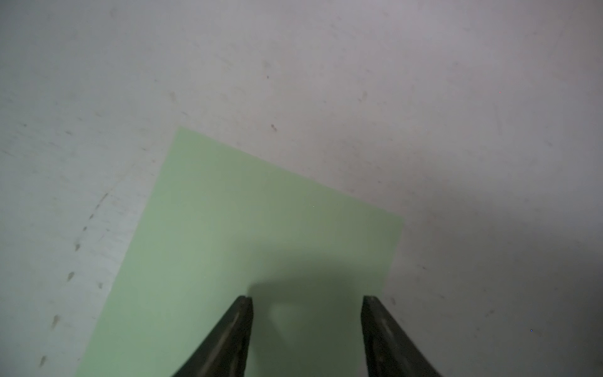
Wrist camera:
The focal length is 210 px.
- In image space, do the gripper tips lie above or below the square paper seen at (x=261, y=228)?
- below
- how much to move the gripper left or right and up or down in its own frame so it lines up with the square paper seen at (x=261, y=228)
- left: 0.8 inches, then up: 1.0 inches
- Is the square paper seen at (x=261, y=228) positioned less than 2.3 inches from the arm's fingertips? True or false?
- true
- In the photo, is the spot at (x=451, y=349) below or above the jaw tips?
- below
